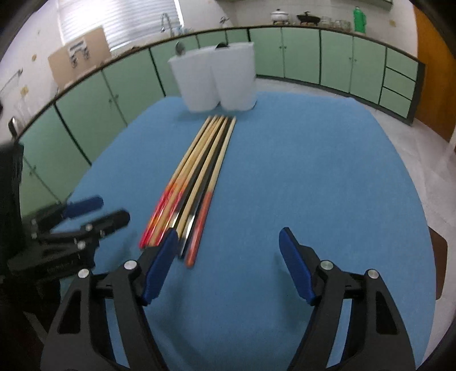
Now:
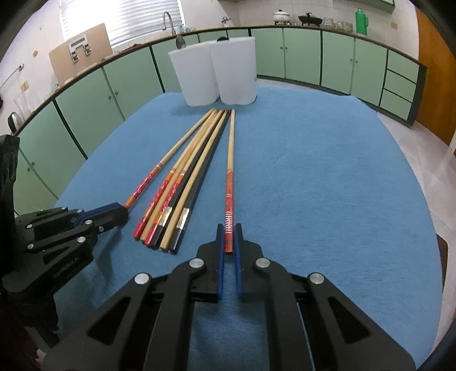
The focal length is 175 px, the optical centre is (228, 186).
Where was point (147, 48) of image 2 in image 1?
[146, 50]
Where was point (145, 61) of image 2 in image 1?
[145, 63]
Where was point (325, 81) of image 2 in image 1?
[324, 80]
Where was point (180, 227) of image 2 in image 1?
[186, 233]
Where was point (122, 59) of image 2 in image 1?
[122, 62]
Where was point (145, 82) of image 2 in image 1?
[145, 85]
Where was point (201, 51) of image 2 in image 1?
[201, 59]
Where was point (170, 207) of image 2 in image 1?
[176, 213]
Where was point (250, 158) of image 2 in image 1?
[251, 166]
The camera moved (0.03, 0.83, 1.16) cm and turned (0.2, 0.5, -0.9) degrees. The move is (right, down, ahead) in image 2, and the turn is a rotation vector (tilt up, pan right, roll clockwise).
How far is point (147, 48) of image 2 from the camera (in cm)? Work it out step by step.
Match in image 1: (146, 50)
Lens distortion: too large to triangulate
Estimated depth ≈ 96.4 cm
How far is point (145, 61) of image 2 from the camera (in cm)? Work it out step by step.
Match in image 1: (145, 63)
Lens distortion: too large to triangulate
Estimated depth ≈ 102.8 cm
